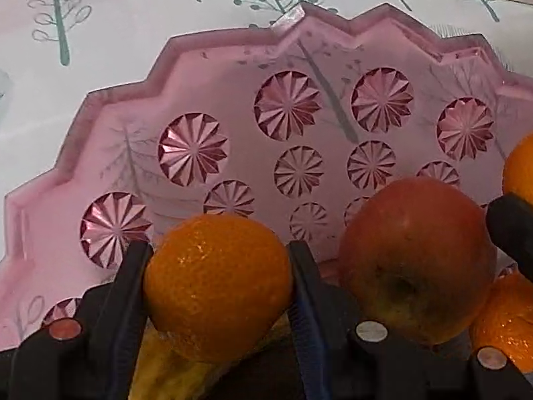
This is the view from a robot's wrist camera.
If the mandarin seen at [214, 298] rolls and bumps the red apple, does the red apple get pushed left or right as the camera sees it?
right

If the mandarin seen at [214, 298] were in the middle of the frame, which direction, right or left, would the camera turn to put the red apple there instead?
right

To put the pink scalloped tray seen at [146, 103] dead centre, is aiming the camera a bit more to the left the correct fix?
yes

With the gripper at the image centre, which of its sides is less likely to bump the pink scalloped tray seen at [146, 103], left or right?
right

